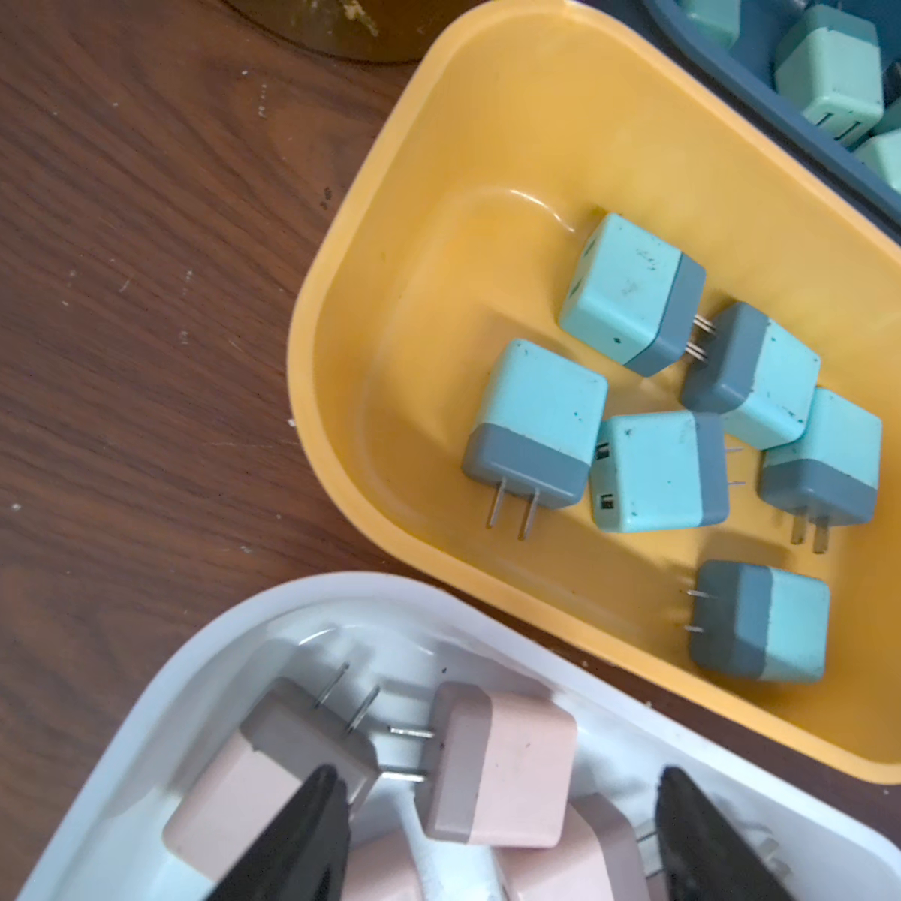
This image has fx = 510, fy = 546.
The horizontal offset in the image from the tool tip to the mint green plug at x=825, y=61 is 6 inches to the right.
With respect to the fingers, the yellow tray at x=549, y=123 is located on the right.
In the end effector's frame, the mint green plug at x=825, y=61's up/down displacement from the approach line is 6 inches up.
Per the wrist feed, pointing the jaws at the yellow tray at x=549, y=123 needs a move up.
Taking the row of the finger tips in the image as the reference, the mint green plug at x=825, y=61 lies above it.
